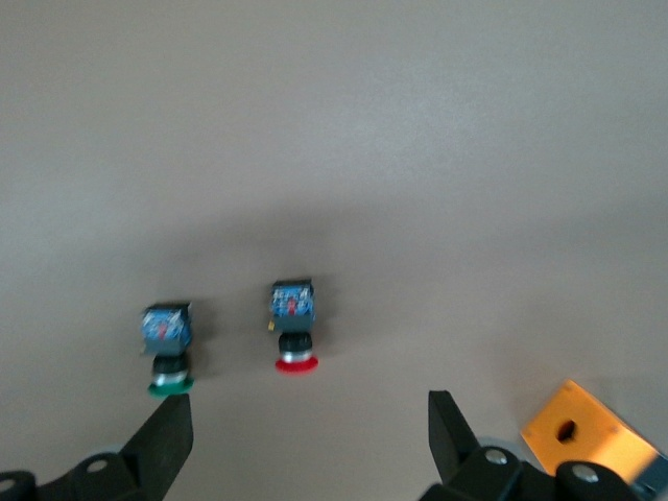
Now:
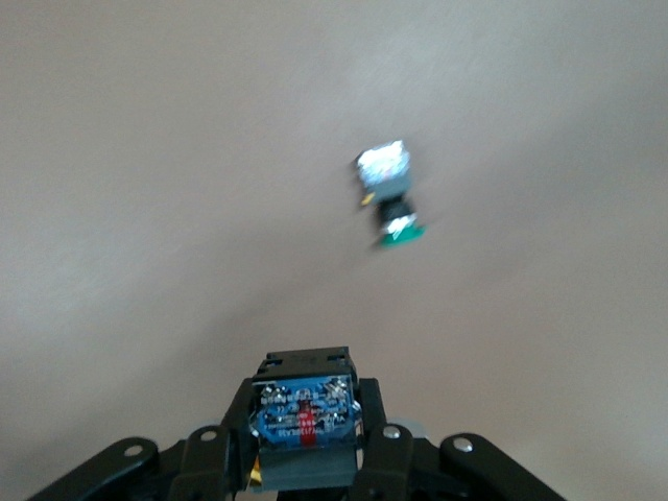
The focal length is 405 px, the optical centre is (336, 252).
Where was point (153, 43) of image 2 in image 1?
[0, 156]
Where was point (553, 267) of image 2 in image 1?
[317, 440]
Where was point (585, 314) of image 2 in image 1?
[339, 487]
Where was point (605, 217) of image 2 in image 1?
[373, 412]
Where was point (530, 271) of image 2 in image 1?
[296, 438]
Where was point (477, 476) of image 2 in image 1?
on the gripper
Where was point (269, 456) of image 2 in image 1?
moved
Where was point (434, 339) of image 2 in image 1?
[198, 469]
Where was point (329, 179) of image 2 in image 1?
[131, 310]
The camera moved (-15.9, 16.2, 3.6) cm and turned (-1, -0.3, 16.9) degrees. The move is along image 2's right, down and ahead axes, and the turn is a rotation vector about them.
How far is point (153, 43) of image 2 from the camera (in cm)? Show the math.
In image 1: (0, 156)
Lens distortion: small
Without the rotation = (0, 156) rotated by (1, 0.3, -16.9) degrees = (-12, 251)
Disparity in y = 251 - 43 = 208 px
Pixels from centre = 251 - 252 = -1 px
Depth = (focal length × move down - pixels from centre × move ahead) / disparity = (405 × 16.2 - (-1) × 3.6) / 208 = (6561 - (-3.6)) / 208 = 6564.6 / 208 = 31.6 cm
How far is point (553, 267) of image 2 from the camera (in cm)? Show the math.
In image 1: (317, 440)
Lens distortion: small
Without the rotation = (317, 440) rotated by (1, 0.3, -16.9) degrees = (373, 429)
Disparity in x = 373 - 553 = -180 px
Pixels from centre = 373 - 336 = 37 px
Depth = (focal length × move right - pixels from centre × move ahead) / disparity = (405 × (-15.9) - 37 × 3.6) / (-180) = (-6439.5 - 133.2) / (-180) = -6572.7 / (-180) = 36.5 cm
